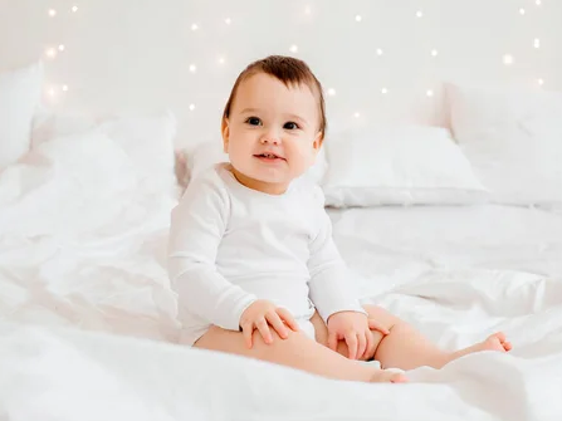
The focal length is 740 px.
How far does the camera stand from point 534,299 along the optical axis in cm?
131

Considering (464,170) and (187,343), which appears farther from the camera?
(464,170)

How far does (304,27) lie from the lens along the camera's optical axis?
100 inches

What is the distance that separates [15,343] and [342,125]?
1.91 meters

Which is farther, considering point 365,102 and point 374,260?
point 365,102

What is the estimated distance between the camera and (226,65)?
252cm

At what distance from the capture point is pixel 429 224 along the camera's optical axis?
6.74 ft

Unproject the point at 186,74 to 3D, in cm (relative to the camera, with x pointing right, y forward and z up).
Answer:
(-32, 252, 46)

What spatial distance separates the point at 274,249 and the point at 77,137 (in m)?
1.10

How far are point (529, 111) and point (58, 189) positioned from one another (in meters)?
1.52

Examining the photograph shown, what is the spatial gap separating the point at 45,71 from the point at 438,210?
1357mm

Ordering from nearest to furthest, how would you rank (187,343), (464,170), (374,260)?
(187,343)
(374,260)
(464,170)

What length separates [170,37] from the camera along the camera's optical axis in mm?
2498

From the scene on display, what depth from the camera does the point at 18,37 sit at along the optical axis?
8.04 feet

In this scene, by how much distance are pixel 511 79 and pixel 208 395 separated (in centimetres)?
221

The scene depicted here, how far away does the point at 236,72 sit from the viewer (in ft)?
8.32

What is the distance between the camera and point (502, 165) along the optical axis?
238 centimetres

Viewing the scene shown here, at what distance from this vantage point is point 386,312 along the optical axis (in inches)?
48.3

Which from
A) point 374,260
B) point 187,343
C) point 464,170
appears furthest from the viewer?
point 464,170

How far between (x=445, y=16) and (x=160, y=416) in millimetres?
2205

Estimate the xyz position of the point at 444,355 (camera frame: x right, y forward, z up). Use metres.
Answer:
(0.22, 1.02, -0.20)

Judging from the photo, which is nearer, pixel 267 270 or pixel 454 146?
pixel 267 270

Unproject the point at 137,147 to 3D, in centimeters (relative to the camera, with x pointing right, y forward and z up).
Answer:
(-42, 216, 18)
